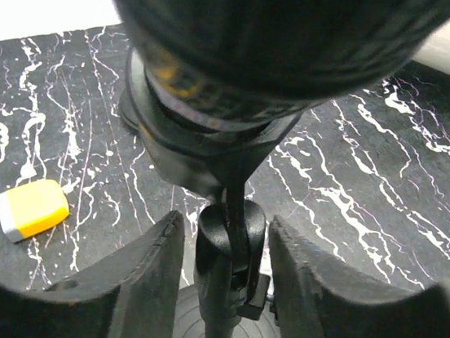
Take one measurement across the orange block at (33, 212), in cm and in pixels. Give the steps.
Actual size ≈ 4.6 cm
Opposite edges: (24, 185), (40, 233)
Size in the image = √((40 - 24)² + (233 - 185)²) = 51 px
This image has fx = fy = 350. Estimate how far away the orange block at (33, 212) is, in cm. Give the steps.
Depth = focal length × actual size / size in the image = 350 × 4.6 / 51 = 31.6 cm
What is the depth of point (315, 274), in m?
0.08
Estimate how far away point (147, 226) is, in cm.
32.0
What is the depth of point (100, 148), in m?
0.37
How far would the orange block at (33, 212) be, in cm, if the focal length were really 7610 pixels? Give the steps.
Depth = focal length × actual size / size in the image = 7610 × 4.6 / 51 = 686.4 cm
